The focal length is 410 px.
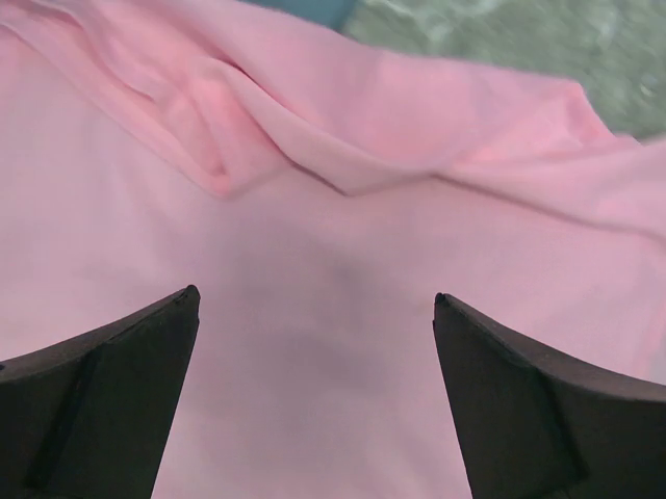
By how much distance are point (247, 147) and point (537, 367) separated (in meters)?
0.202

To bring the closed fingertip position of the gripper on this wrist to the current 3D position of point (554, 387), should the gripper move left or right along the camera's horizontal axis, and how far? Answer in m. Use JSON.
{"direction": "right", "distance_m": 0.044}

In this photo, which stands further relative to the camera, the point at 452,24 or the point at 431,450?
the point at 431,450

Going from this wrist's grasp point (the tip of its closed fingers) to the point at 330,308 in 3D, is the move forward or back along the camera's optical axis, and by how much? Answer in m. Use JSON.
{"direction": "forward", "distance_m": 0.116}

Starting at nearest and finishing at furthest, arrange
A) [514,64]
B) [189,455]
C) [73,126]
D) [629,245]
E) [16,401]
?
[16,401] → [73,126] → [189,455] → [514,64] → [629,245]

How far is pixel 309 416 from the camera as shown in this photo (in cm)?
27.0

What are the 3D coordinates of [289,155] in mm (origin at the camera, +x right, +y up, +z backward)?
(-25, 59, -247)

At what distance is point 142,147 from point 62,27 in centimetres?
6.8

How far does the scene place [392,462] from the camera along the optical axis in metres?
0.292

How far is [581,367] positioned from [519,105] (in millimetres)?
259

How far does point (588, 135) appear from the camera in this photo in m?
0.309

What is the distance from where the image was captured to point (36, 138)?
21.0cm

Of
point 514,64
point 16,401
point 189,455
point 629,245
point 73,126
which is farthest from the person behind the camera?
point 629,245

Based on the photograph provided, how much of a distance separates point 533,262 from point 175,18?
288 mm

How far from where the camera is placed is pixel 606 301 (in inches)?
13.10

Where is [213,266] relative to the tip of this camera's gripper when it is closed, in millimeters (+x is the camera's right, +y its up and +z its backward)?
(-64, 9, -93)

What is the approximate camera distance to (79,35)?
0.210m

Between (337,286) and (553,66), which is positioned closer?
(337,286)

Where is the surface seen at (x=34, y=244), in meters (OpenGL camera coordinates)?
(-0.158, 0.004, -0.215)

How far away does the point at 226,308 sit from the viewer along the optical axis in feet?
0.809

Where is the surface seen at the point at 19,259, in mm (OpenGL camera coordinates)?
(-166, -4, -213)

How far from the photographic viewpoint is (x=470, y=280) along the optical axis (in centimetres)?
29.3

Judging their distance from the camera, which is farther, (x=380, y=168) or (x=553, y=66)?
(x=553, y=66)

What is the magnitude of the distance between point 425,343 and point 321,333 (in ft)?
0.254

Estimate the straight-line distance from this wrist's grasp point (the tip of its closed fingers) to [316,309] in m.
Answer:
0.115

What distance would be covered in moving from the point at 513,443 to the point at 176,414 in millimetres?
217

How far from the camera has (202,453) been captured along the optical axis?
0.252 meters
